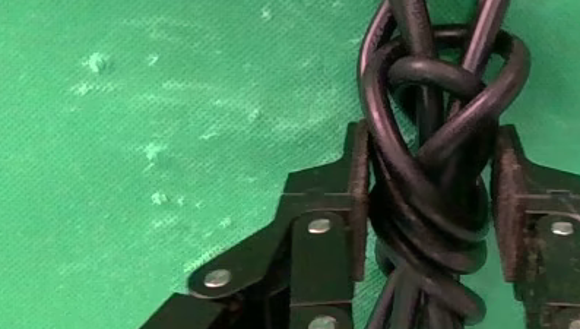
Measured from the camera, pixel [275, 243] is 0.12 meters away.
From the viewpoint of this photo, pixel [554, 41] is 0.17 meters away.
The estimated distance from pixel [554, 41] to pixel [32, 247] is 0.17 meters.
